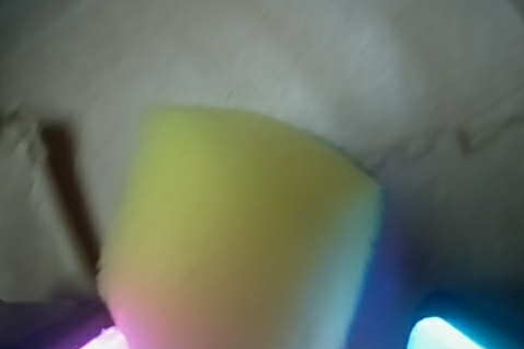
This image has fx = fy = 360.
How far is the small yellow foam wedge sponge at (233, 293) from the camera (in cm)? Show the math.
True size: about 5.3 cm
Edge pixels: (104, 254), (348, 328)
Size in the image = sqrt((348 - 104)^2 + (328 - 254)^2) = 255 px
Depth = focal length * true size / size in the image = 360 * 5.3 / 255 = 7.5 cm
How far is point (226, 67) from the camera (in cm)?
7.4
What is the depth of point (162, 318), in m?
0.073
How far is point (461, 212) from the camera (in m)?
0.071
